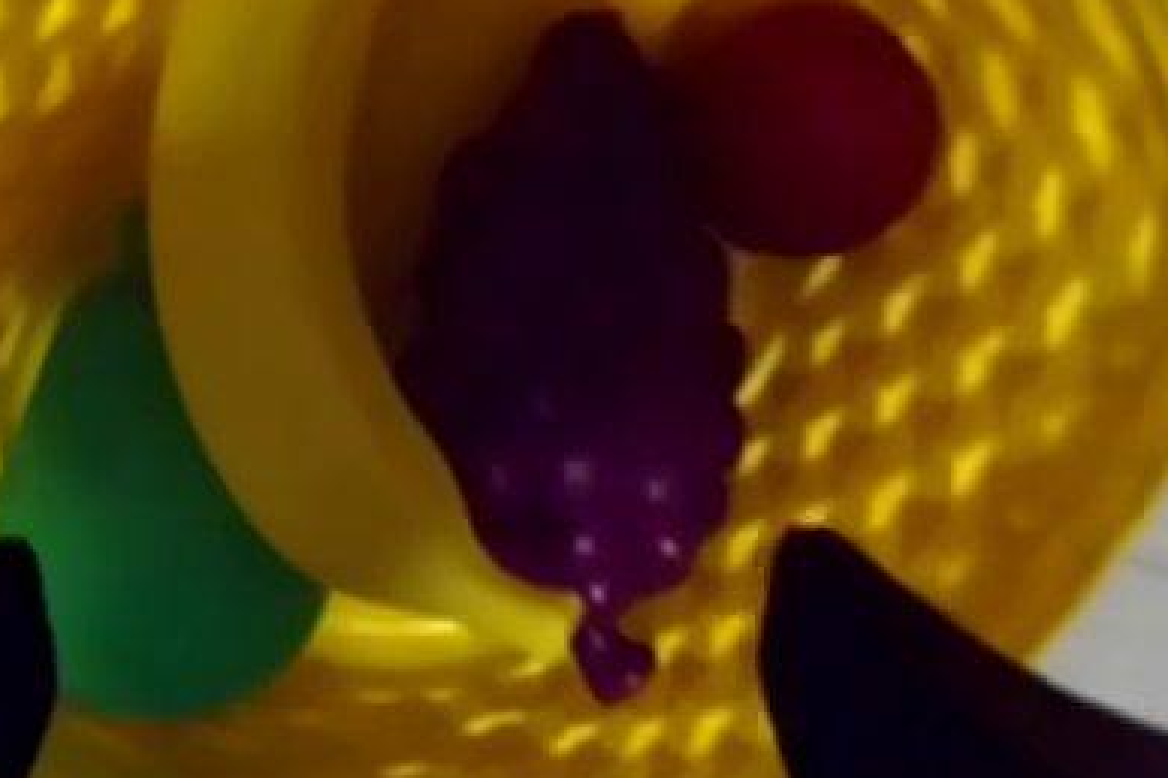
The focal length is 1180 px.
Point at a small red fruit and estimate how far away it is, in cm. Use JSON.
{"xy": [801, 113], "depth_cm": 18.3}
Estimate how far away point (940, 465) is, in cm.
18.7
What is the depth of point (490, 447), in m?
0.192
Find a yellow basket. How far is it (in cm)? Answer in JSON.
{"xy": [1051, 396], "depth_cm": 17.0}
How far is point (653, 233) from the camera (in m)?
0.190
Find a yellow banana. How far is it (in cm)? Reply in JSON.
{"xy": [264, 290], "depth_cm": 16.6}
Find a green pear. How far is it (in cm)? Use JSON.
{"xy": [134, 517], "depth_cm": 19.0}
